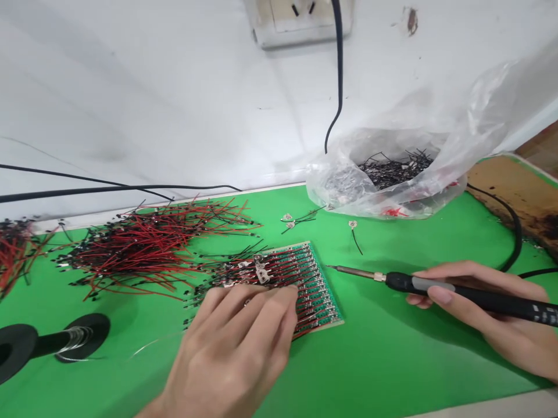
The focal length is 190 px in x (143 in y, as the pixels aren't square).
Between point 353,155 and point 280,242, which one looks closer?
point 280,242

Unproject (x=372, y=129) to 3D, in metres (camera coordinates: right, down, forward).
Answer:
(0.134, -0.152, 0.250)

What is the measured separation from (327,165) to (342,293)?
0.703 ft

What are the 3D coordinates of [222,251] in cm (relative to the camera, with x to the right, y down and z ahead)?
(-8.0, 8.3, 28.5)

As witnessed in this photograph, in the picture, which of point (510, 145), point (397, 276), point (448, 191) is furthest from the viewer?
point (510, 145)

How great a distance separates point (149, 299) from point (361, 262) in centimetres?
28.3

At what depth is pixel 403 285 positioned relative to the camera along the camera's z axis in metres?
0.158

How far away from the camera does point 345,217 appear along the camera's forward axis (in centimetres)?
28.3

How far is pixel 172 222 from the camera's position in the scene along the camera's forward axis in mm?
313

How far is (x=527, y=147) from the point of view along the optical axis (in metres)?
0.277

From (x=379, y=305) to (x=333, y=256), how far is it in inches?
3.51

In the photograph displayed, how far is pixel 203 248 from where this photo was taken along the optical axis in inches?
11.49

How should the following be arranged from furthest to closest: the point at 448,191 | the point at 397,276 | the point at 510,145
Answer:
the point at 510,145 > the point at 448,191 > the point at 397,276

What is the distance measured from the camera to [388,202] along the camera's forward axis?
0.771 ft

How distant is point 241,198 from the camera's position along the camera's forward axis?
34.6cm

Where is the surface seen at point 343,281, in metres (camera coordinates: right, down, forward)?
(0.083, 0.123, 0.227)

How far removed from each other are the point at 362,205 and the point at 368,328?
0.193 metres

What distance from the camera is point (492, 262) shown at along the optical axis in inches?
7.93

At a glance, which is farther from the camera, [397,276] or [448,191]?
[448,191]

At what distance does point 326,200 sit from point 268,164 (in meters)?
0.131

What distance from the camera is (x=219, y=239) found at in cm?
29.5

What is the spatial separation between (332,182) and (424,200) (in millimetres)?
126

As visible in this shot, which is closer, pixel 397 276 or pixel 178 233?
pixel 397 276
